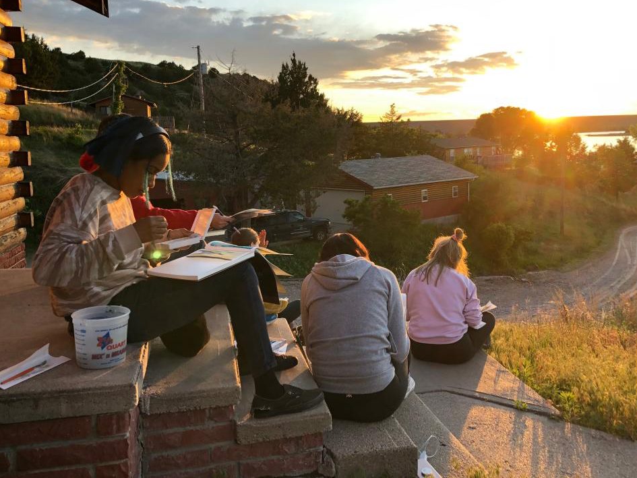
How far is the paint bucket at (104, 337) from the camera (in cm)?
244.5
